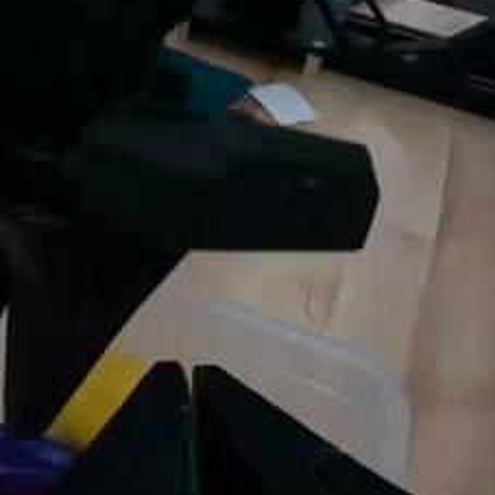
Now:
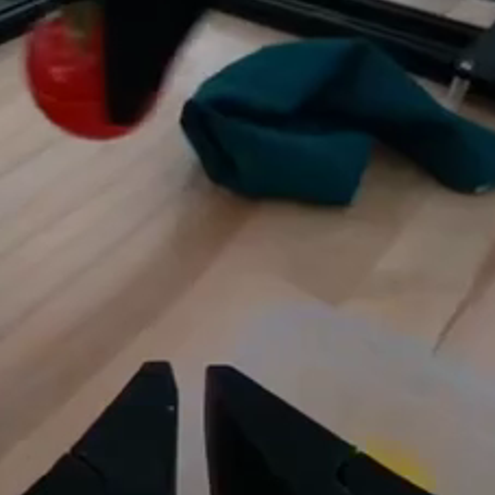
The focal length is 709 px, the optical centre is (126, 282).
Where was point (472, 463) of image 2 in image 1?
[195, 355]
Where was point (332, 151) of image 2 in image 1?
hidden
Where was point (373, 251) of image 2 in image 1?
hidden
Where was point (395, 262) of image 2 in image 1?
hidden
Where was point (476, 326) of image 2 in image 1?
hidden
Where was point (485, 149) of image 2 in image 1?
[200, 81]
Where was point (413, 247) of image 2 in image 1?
hidden
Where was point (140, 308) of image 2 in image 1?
out of view
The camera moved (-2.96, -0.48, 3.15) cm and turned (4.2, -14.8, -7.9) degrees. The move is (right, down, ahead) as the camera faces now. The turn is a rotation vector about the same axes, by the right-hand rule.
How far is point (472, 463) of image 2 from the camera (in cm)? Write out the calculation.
In image 1: (195, 355)
Lens distortion: small
Corrected for the turn = (195, 355) rotated by (-4.2, 14.8, 7.9) degrees = (375, 437)
Disparity in x = 375 - 472 = -97 px
Pixels from centre = 375 - 126 = 249 px
Depth = (focal length × move right - pixels from centre × move ahead) / disparity = (709 × (-2.96) - 249 × 3.15) / (-97) = (-2098.64 - 784.35) / (-97) = -2882.99 / (-97) = 29.7 cm
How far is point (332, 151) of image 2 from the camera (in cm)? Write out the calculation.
In image 1: hidden, so can't triangulate
Depth by eye ≈ 40.4 cm
